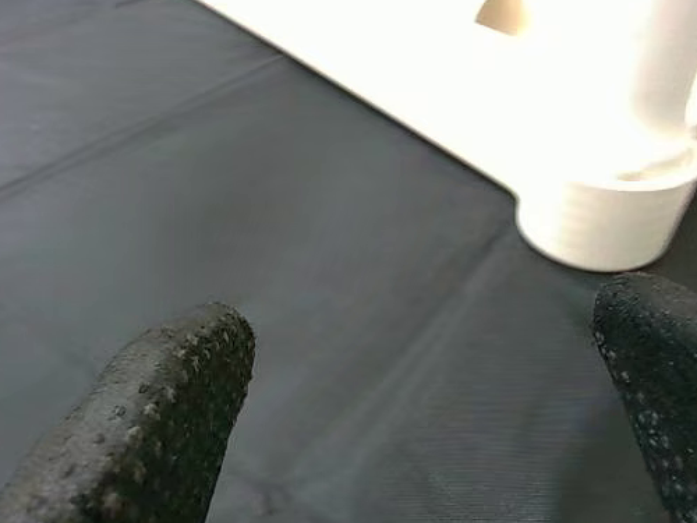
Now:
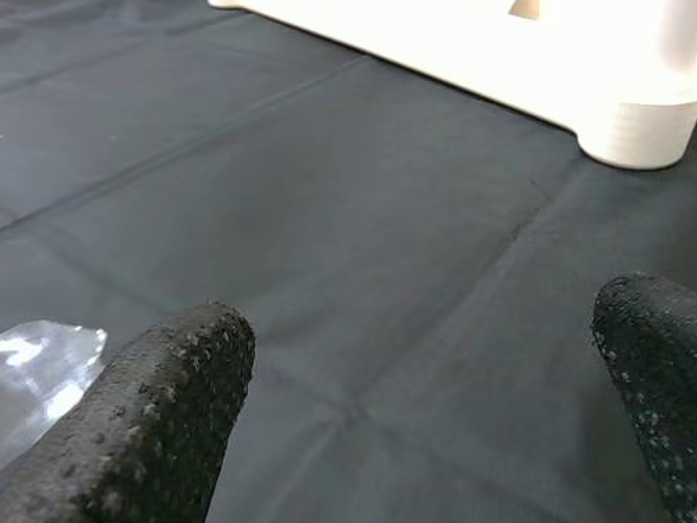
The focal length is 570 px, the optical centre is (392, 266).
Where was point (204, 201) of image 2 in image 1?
[131, 202]
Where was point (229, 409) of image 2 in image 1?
on the gripper
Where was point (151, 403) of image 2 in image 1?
on the gripper
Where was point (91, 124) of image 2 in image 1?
[16, 109]
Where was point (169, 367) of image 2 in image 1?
on the gripper
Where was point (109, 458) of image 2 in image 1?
on the gripper
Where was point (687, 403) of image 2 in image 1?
on the gripper
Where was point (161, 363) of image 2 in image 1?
on the gripper
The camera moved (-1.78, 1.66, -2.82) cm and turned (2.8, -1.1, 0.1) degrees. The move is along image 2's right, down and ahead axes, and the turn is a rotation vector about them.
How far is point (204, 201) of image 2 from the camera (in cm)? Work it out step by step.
In image 1: (131, 202)
Lens distortion: small
Without the rotation = (131, 202) rotated by (-2.8, 1.1, -0.1) degrees = (145, 231)
Shift in x = 145 − 204 = -59 px
Pixels from centre = 145 − 392 = -247 px
Depth = (focal length × move right − pixels from centre × move ahead) ÷ shift = (570 × (-1.78) − (-247) × (-2.82)) ÷ (-59) = (-1014.6 − 696.54) ÷ (-59) = -1711.14 ÷ (-59) = 29.0 cm
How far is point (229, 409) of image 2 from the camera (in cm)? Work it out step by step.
In image 1: it moves with the camera, so can't triangulate
Depth ≈ 8.9 cm
